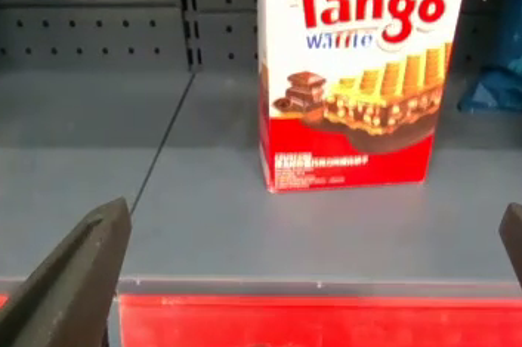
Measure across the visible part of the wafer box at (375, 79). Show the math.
Physical size: about 11.4 cm
Opposite edges: (261, 79), (445, 79)
Apparent size = 445 - 261 = 184 px
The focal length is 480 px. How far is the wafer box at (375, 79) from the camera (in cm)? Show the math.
Depth = focal length * physical size / apparent size = 480 * 11.4 / 184 = 29.7 cm
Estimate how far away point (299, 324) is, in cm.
26.9
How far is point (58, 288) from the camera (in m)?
0.09
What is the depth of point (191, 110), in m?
0.41
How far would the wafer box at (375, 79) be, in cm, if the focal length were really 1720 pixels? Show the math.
Depth = focal length * physical size / apparent size = 1720 * 11.4 / 184 = 106.6 cm
